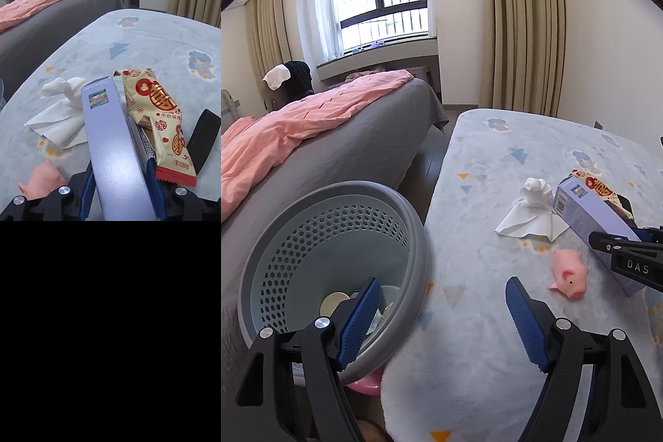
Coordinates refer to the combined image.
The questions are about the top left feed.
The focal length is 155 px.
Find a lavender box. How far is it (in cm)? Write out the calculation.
Location: (120, 155)
Opposite edges: (95, 180), (143, 166)
Apparent size = √((143 - 95)² + (180 - 166)²) = 50 px
Physical size ≈ 3.2 cm
Depth = focal length × physical size / apparent size = 155 × 3.2 / 50 = 9.9 cm
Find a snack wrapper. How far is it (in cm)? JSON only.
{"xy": [158, 118], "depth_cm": 11.5}
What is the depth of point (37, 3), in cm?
40.7
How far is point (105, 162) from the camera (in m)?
0.099
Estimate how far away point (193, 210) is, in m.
0.060
